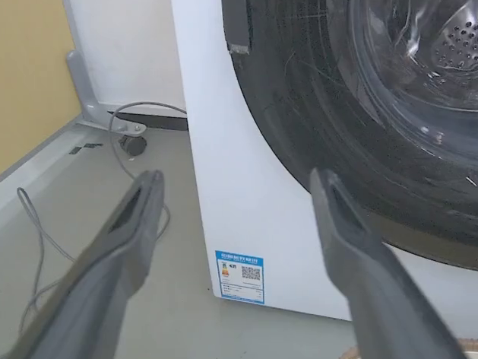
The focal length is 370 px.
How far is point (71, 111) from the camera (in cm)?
99.4
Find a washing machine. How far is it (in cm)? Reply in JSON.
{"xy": [462, 47], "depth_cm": 34.9}
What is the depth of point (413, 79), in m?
0.364
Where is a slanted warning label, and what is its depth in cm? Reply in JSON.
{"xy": [239, 268], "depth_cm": 52.7}
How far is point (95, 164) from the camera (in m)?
0.969
